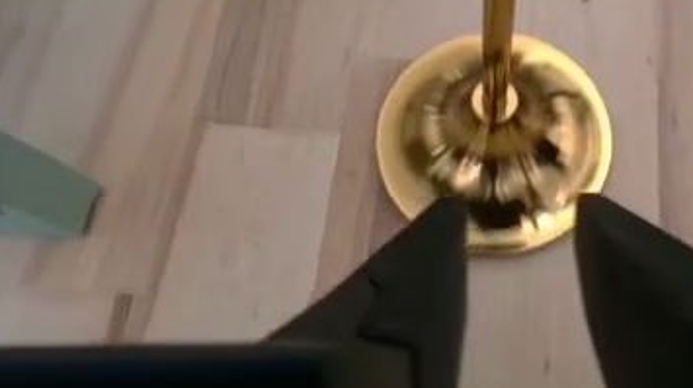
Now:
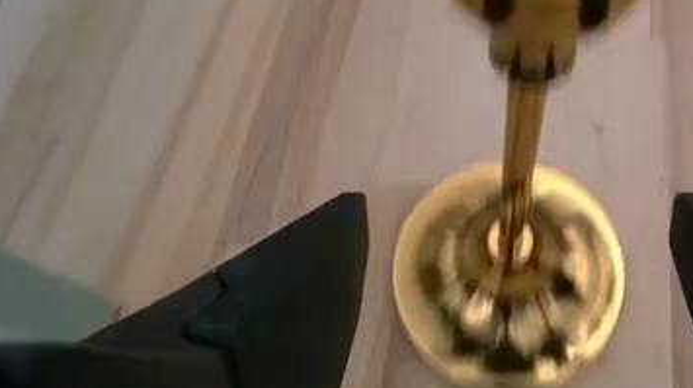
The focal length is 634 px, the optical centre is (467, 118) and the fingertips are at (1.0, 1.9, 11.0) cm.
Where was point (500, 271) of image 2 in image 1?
[486, 132]
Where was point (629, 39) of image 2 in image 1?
out of view
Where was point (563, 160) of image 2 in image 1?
[546, 31]
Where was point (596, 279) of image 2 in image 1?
[581, 154]
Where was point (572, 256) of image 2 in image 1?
[558, 127]
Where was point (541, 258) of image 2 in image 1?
[525, 121]
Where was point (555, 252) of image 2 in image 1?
[540, 121]
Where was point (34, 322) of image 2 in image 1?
[27, 196]
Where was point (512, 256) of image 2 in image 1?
[496, 116]
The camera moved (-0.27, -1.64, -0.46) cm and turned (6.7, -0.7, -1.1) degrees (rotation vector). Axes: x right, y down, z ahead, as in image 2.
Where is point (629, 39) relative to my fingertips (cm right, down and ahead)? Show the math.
Same point in image 1: out of view, so can't triangulate
Depth by eye ≈ 22.9 cm
Right of the camera = (x - centre x) * depth / focal length = (629 - 467) * 22.9 / 634 = 5.9 cm
Down from the camera = (y - centre y) * depth / focal length = (39 - 118) * 22.9 / 634 = -2.9 cm
From the fingertips = (right, down, depth) - fingertips = (5.9, -2.9, 22.9) - (1.0, 1.9, 11.0) = (4.9, -4.8, 11.9) cm
Would the fingertips close on that exact spot? no
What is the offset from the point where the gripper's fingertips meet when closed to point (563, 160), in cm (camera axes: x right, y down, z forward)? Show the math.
Same point in image 1: (546, 31)
Lens distortion: small
Without the rotation = (546, 31) rotated by (-6.7, 0.7, 1.1) degrees = (554, 107)
Shift in y = 107 - 160 = -53 px
Pixels from centre = 107 - 118 = -11 px
Depth = (focal length * move down - pixels from centre * move ahead) / shift = (634 * (-1.64) - (-11) * (-0.46)) / (-53) = (-1039.76 - 5.06) / (-53) = -1044.82 / (-53) = 19.7 cm
Right of the camera = (x - centre x) * depth / focal length = (563 - 467) * 19.7 / 634 = 3.0 cm
Down from the camera = (y - centre y) * depth / focal length = (160 - 118) * 19.7 / 634 = 1.3 cm
From the fingertips = (right, down, depth) - fingertips = (3.0, 1.3, 19.7) - (1.0, 1.9, 11.0) = (2.0, -0.6, 8.7) cm
Would the fingertips close on that exact spot? no
